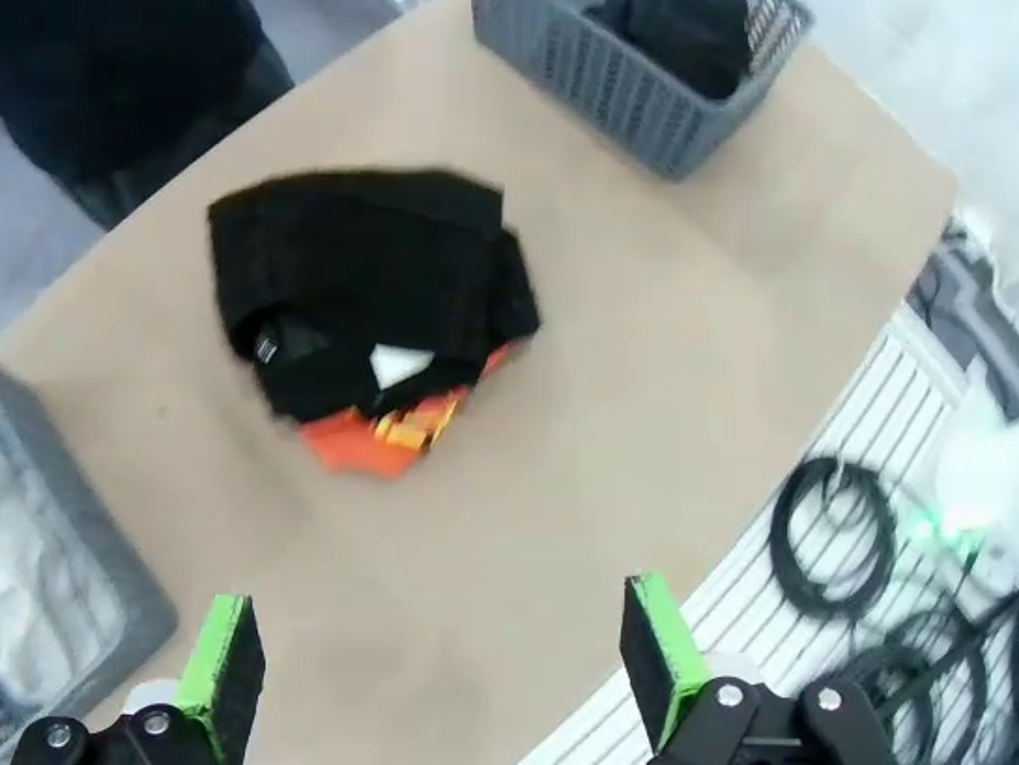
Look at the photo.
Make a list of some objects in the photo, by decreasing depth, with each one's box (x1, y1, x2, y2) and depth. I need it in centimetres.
- coiled black cable: [768, 456, 897, 621], 64.7 cm
- orange cloth: [301, 346, 510, 479], 50.0 cm
- black folded clothing: [209, 170, 540, 423], 43.8 cm

